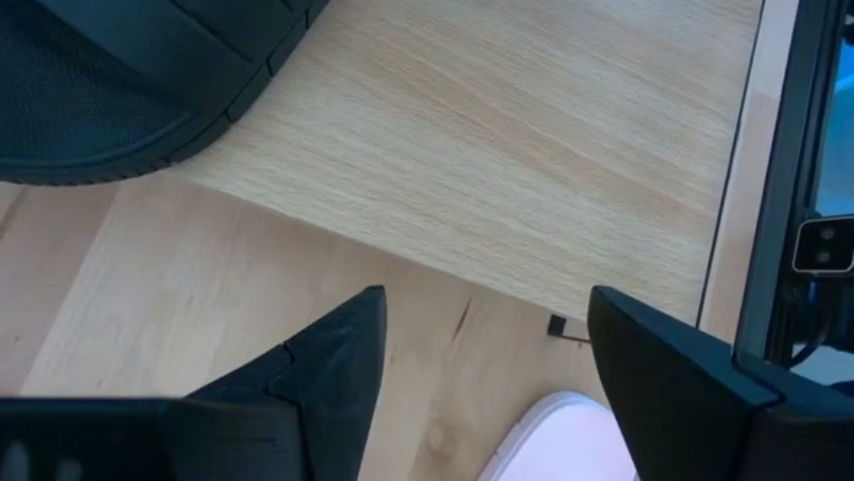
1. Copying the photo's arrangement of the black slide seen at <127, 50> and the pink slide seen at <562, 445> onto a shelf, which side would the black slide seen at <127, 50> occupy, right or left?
Left
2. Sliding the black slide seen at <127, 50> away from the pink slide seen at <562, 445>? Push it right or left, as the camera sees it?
Left
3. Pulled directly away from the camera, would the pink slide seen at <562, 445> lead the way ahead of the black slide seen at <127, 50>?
Yes
